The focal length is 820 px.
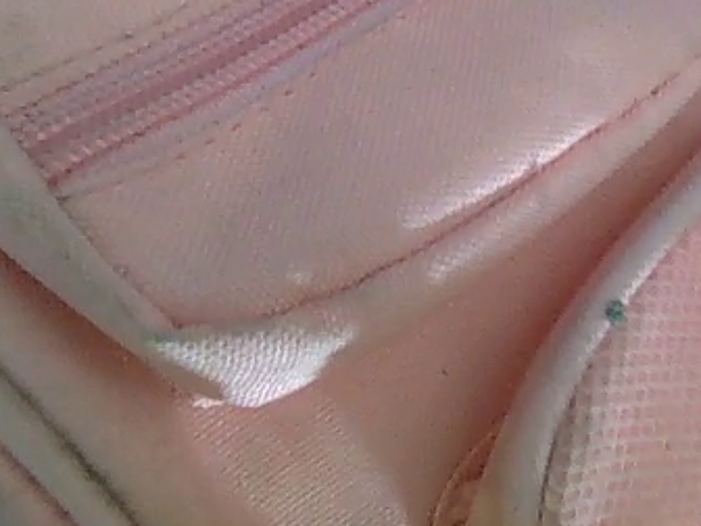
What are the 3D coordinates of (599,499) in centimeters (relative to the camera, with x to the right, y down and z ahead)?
(2.8, 2.7, 9.0)

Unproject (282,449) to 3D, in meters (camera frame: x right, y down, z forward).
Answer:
(-0.008, 0.022, 0.097)

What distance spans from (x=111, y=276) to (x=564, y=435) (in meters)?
0.051

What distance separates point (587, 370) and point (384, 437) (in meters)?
0.026

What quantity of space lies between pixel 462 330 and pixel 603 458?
2.4 centimetres

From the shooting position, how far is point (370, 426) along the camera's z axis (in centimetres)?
10.1

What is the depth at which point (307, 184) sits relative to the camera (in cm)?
9.1

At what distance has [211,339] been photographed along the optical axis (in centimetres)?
8.6

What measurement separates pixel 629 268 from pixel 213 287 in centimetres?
4.9

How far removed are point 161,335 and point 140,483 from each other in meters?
0.018

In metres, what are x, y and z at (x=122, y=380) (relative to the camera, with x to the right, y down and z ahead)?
(-0.024, 0.013, 0.092)

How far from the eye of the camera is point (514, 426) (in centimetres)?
9.3

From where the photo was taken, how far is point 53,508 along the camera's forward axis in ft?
0.296

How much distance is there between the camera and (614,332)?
9.4 centimetres

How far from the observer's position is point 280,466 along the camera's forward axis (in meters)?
0.097

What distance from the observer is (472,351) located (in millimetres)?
105

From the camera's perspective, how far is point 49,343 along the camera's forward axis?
90mm
